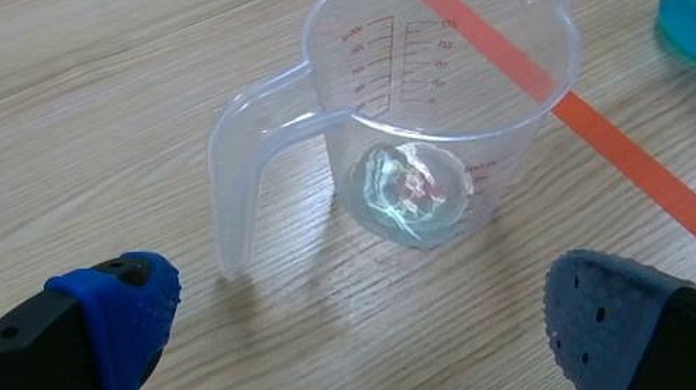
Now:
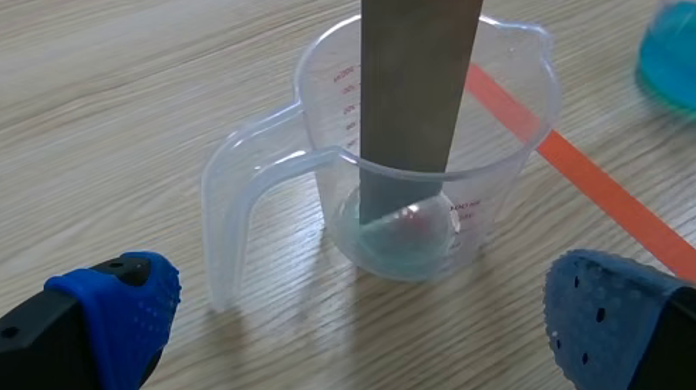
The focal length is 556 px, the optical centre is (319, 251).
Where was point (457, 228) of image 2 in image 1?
[470, 191]
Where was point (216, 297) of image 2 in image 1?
[226, 266]
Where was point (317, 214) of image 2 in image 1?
[327, 180]
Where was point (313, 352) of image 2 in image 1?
[325, 319]
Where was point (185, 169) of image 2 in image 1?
[191, 136]
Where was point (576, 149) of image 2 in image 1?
[593, 109]
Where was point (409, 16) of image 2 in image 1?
moved
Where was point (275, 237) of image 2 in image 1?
[284, 204]
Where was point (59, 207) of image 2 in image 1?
[65, 177]
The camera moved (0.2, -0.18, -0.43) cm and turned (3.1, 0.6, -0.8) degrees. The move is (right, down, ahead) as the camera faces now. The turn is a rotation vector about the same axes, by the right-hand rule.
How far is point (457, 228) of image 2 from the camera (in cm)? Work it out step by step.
In image 1: (470, 191)
Lens distortion: small
With the camera's turn undone = (470, 191) rotated by (-3.1, -0.6, 0.8) degrees = (464, 223)
Shift in x = 464 - 457 = 7 px, too small to triangulate
Depth ~ 21.3 cm
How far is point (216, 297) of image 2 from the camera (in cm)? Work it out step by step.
In image 1: (226, 266)
Lens distortion: small
With the camera's turn undone = (226, 266) rotated by (-3.1, -0.6, 0.8) degrees = (219, 295)
Shift in x = 219 - 216 = 3 px, too small to triangulate
Depth ~ 24.1 cm
